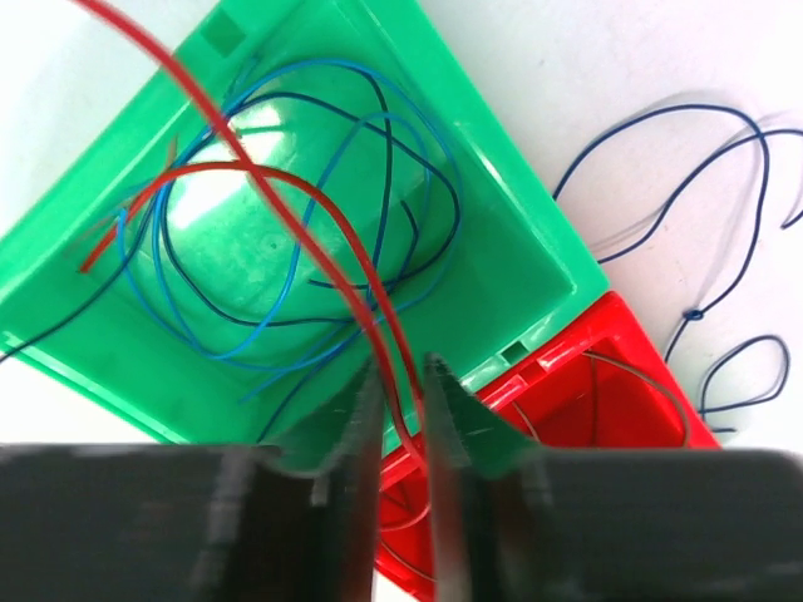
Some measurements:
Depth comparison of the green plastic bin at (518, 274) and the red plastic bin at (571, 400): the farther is the red plastic bin.
